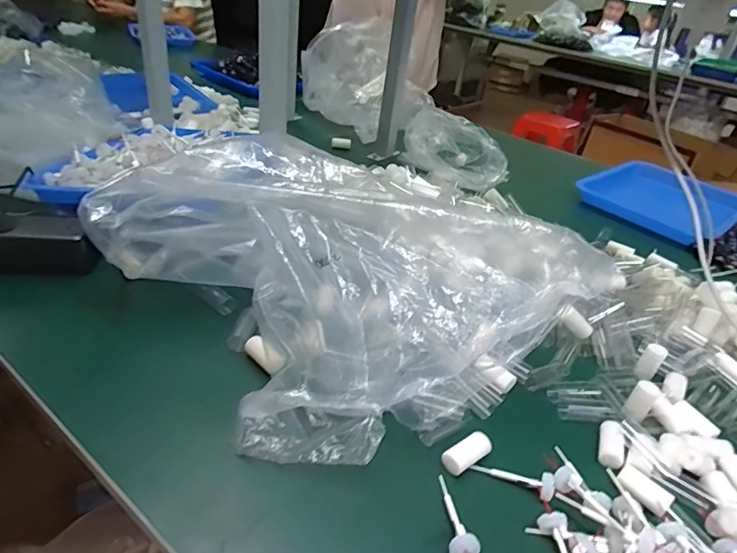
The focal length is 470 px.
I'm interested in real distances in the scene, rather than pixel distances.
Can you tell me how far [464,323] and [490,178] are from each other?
0.555 metres

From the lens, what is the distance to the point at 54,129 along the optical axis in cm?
77.9

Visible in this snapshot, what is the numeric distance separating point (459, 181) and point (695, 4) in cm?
43.9

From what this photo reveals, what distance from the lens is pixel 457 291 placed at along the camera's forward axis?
422 mm

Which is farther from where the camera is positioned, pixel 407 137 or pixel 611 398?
pixel 407 137

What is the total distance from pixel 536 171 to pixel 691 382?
21.88 inches

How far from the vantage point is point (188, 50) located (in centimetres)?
194.7

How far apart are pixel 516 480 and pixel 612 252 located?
0.489m

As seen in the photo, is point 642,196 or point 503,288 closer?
point 503,288

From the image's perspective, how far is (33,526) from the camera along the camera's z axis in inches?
36.58

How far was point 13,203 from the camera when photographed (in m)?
0.591

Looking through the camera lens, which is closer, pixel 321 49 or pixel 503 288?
pixel 503 288

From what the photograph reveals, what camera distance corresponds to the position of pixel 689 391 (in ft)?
1.647

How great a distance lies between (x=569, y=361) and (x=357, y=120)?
2.595 ft

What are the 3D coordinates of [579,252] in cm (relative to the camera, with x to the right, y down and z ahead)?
(18.9, -2.1, 42.5)

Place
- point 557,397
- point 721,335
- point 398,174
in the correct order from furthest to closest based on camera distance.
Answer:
1. point 398,174
2. point 721,335
3. point 557,397

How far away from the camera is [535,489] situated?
38.7cm

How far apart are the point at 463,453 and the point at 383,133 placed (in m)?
0.783

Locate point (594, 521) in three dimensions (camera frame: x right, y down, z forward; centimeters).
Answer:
(17.2, 18.6, 35.9)

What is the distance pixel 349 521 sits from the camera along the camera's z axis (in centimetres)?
35.2

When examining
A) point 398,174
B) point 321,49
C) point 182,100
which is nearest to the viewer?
point 398,174

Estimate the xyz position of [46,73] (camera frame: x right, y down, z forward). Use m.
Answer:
(-0.507, -0.320, 0.744)

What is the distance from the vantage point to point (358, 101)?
3.619ft
